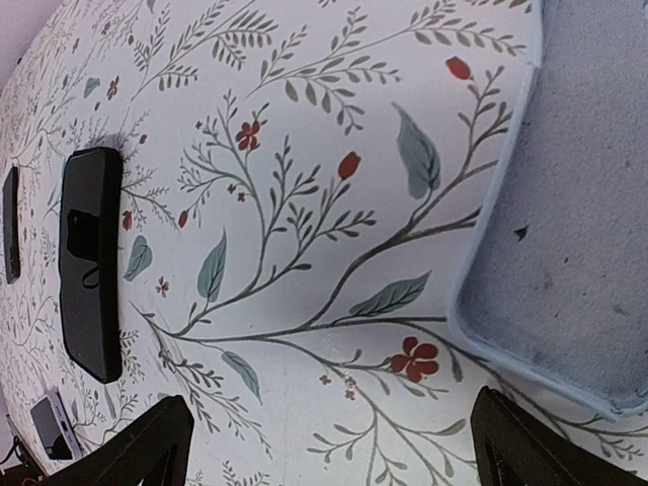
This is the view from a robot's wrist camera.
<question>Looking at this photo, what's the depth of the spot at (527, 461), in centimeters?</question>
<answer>6.0 centimeters</answer>
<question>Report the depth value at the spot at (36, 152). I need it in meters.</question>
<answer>0.273 meters</answer>
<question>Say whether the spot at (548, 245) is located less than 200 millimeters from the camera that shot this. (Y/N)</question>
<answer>Y</answer>
